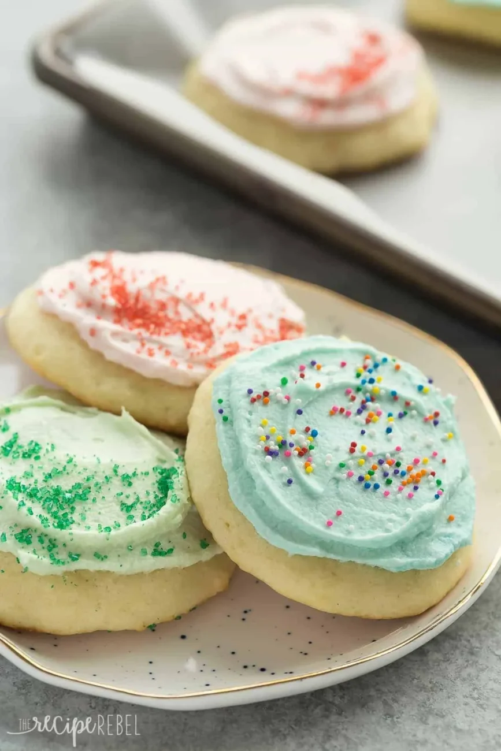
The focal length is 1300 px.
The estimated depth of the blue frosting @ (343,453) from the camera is 27.0 cm.
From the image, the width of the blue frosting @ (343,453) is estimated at 6.2 cm.
